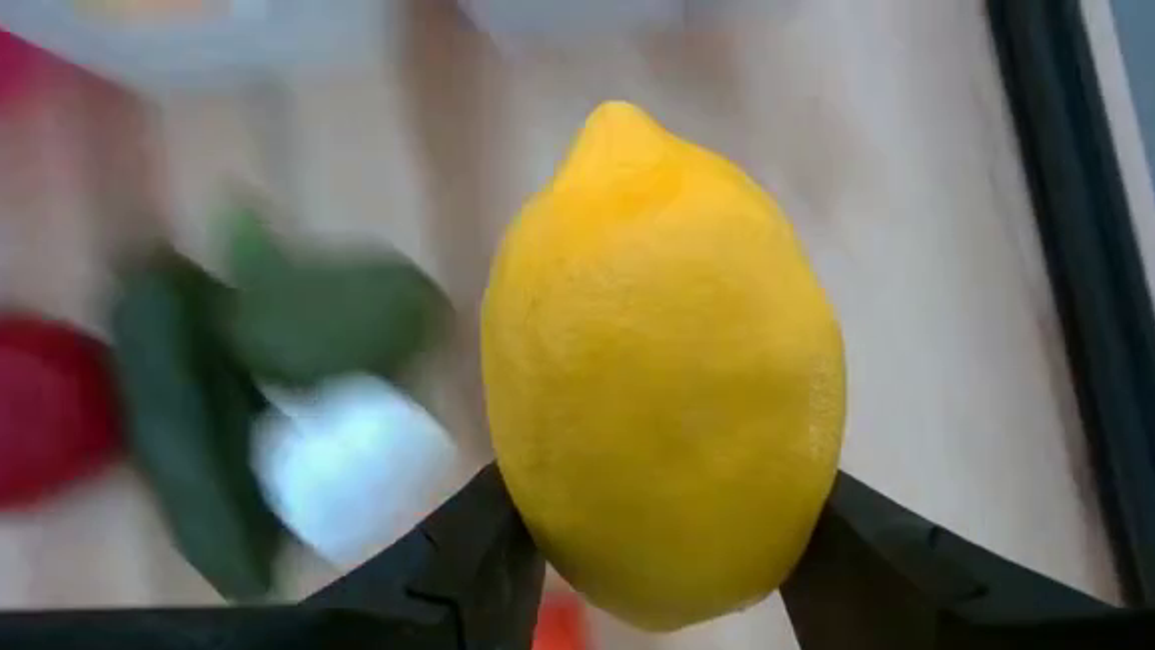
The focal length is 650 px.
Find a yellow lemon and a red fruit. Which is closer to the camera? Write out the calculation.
Yellow lemon: pixel (662, 341), depth ≈ 6.9 cm
Red fruit: pixel (32, 417), depth ≈ 20.0 cm
Depths: 6.9 < 20.0
Answer: yellow lemon
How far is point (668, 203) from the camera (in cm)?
7.1
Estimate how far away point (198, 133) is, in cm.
26.0
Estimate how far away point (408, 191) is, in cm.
25.4
